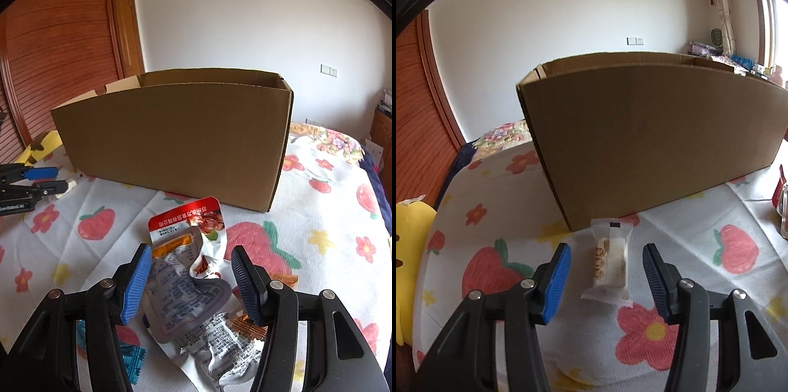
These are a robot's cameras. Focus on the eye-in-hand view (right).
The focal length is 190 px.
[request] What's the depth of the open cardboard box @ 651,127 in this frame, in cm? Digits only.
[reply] 10.0
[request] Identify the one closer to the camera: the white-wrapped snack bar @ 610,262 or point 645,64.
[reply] point 645,64
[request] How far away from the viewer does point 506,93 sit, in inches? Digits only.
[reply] 57.9
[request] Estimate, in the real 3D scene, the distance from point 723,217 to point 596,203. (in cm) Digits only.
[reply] 12.0
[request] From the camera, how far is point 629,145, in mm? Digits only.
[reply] 107
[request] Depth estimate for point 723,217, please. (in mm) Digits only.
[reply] 142
